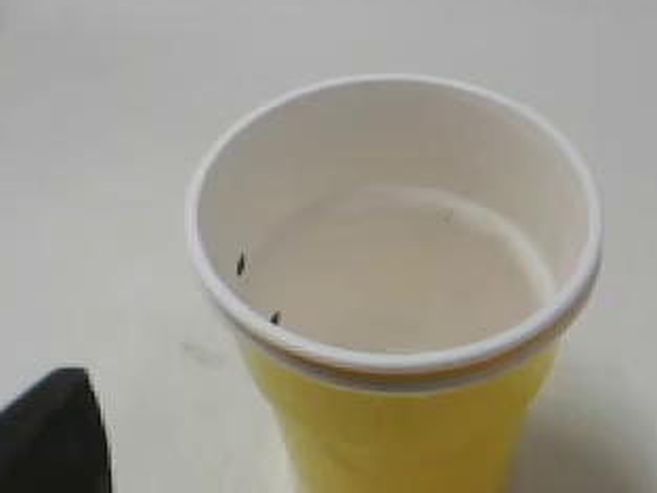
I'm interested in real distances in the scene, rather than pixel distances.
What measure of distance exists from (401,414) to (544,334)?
0.025 meters

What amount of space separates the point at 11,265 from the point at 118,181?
3.9 centimetres

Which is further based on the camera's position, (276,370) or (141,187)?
(141,187)

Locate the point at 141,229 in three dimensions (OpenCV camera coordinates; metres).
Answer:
(-0.050, -0.005, 0.285)

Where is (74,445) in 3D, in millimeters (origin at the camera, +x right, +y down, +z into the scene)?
(-26, 21, 111)

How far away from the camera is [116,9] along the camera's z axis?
359 mm

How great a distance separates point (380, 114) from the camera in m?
0.194

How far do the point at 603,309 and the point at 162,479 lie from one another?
11.4 cm

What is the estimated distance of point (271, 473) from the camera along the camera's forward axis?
23.0cm

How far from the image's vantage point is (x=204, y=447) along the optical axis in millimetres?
236

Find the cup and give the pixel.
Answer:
[393,317]

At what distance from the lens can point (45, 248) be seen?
0.930 feet

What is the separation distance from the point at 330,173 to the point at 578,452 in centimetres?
8.7

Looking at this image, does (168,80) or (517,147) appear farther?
(168,80)

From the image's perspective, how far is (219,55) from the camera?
338 millimetres

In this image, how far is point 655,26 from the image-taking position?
0.335 metres

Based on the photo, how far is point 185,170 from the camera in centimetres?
30.1
